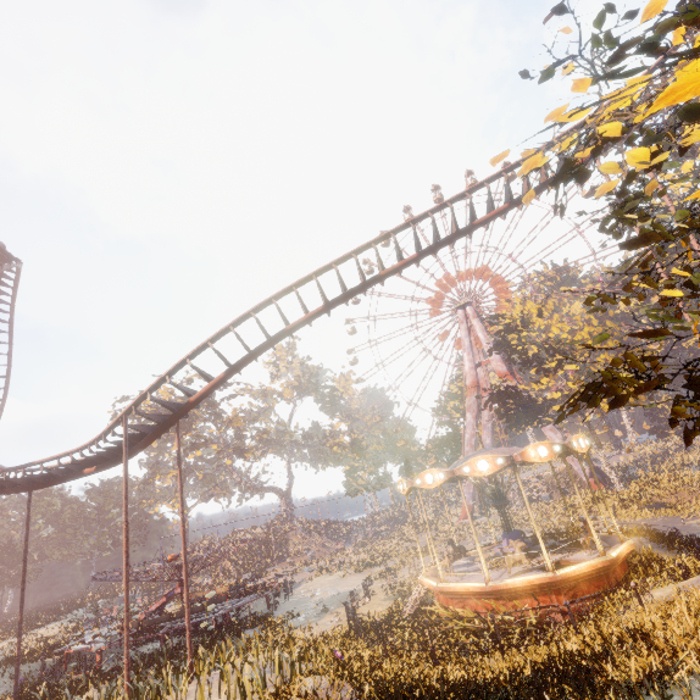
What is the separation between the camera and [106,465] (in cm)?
1777

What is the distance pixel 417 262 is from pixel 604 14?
14.6 m

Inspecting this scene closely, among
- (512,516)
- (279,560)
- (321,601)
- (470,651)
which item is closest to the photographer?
(470,651)

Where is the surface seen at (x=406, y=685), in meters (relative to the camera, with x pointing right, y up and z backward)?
(1.27, -7.51, -8.54)

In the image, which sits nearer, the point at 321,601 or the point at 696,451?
the point at 321,601

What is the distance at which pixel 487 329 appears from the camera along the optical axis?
170 feet

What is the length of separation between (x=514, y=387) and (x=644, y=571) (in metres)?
23.2

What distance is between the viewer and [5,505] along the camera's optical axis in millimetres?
65323

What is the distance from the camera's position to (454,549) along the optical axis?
17122 millimetres

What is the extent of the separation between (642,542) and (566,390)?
1762cm

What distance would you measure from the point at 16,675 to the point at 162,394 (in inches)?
1361

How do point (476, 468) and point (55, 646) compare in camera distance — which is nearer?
point (476, 468)

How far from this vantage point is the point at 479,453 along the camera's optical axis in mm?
15846

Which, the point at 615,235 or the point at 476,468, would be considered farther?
the point at 476,468

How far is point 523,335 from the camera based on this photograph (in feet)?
114

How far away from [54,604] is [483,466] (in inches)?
2512

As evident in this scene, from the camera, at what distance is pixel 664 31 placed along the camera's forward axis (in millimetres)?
2277

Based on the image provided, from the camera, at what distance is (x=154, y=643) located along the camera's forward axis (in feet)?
69.2

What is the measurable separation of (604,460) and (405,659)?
28.1 metres

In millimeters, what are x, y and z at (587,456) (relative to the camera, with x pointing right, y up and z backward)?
(8922, -4028, -14431)

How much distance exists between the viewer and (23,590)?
60.1 ft

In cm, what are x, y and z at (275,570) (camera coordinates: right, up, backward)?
(-817, -2416, -4238)

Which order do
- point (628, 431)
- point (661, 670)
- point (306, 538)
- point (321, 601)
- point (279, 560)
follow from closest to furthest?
point (661, 670) < point (321, 601) < point (279, 560) < point (306, 538) < point (628, 431)
